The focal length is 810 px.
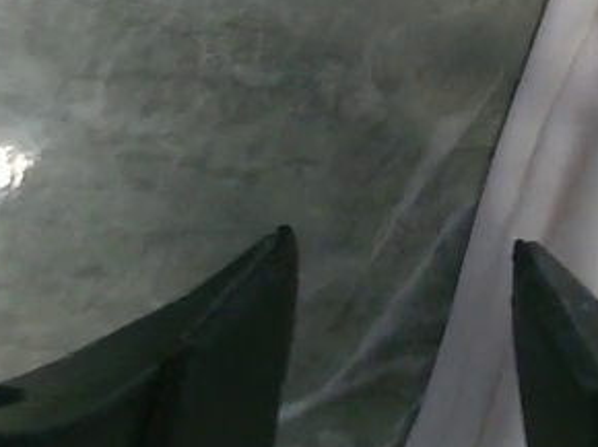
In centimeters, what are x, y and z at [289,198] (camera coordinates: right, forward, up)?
(-0.1, 16.5, 0.5)

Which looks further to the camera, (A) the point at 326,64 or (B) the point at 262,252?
(A) the point at 326,64

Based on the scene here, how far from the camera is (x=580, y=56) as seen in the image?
161mm

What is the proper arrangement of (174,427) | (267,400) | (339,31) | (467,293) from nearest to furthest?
(174,427) < (267,400) < (339,31) < (467,293)

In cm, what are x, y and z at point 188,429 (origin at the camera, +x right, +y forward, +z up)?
(-1.1, 9.2, -2.2)

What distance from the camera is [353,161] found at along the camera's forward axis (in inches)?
6.47

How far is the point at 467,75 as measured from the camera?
0.531 ft

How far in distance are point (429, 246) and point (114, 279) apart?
0.210ft

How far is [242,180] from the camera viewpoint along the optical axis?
6.37 inches

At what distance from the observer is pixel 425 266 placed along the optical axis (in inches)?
6.90

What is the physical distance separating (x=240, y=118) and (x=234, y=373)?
0.202 feet

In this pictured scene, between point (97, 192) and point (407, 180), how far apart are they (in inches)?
2.37

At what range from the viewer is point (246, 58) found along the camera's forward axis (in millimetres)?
154

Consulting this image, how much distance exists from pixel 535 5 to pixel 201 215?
80 millimetres

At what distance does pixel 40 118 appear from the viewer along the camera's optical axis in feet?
0.499

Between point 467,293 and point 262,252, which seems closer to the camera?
point 262,252

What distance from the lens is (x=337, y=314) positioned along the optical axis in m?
0.175

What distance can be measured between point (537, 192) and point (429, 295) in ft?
0.108

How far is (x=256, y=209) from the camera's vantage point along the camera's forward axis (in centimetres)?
16.4

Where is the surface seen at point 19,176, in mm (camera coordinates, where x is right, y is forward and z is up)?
(-49, 155, 9)

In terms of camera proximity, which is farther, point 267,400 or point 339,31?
point 339,31

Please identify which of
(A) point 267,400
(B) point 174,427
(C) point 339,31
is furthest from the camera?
(C) point 339,31
